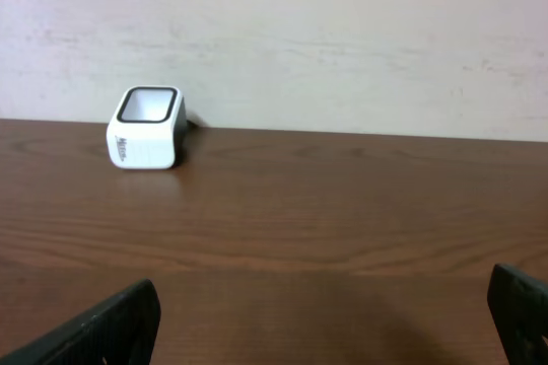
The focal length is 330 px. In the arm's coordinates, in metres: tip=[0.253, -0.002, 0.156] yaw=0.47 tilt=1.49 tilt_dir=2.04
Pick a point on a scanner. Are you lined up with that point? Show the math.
Scanner: pixel (147, 126)
Going straight down, the gripper lands: below the image
Offset right in the image ≈ -0.224 m
Offset up in the image ≈ 0.355 m
Image right, in the arm's axes = (cos(yaw), sin(yaw)) = (cos(0.47), sin(0.47)) = (0.892, 0.453)
Image up, in the arm's axes = (-sin(yaw), cos(yaw)) = (-0.453, 0.892)
Move = offset right * image right + offset up * image up = -0.224 * (0.892, 0.453) + 0.355 * (-0.453, 0.892) = (-0.361, 0.215) m
New position = tip + move = (0.253, -0.002) + (-0.361, 0.215) = (-0.108, 0.213) m
Distance to move = sqrt((-0.361)^2 + 0.215^2) = 0.420 m
Lined up (within 0.02 m)? 0.420 >= 0.02, so no
